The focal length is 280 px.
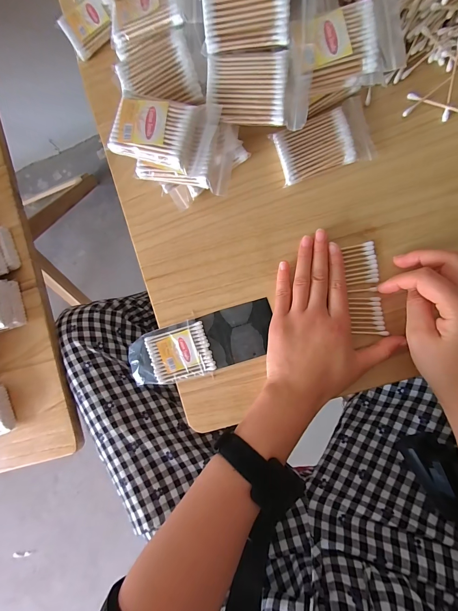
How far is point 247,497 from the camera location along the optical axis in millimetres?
220

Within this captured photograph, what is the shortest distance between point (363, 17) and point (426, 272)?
0.22 metres

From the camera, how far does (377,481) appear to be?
30.4 centimetres

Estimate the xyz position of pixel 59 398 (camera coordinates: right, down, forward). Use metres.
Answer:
(-0.210, 0.115, 0.348)

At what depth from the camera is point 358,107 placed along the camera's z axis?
289 millimetres

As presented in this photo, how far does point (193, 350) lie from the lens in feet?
1.03

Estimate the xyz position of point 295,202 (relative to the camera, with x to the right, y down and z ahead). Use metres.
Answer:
(0.071, -0.110, 0.301)

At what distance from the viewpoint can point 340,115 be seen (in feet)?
0.93

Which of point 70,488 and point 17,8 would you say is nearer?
point 17,8

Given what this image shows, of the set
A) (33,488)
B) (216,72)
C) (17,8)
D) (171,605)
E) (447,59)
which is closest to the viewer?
(171,605)

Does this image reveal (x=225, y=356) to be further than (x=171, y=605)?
Yes

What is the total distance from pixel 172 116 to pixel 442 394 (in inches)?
13.40

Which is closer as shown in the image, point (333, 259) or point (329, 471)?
point (333, 259)

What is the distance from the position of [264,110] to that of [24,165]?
959mm

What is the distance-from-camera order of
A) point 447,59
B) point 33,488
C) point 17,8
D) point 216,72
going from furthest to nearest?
point 33,488, point 17,8, point 447,59, point 216,72

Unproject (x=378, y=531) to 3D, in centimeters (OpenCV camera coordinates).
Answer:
(14.8, 22.5, 28.0)

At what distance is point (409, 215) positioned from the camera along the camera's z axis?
0.936 feet

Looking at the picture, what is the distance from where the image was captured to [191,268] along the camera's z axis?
0.32m

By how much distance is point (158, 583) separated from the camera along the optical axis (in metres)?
0.19

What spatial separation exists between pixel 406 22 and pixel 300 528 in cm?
50.2

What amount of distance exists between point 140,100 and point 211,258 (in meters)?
0.16

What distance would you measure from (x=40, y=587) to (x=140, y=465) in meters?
1.17

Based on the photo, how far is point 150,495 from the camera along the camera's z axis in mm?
312
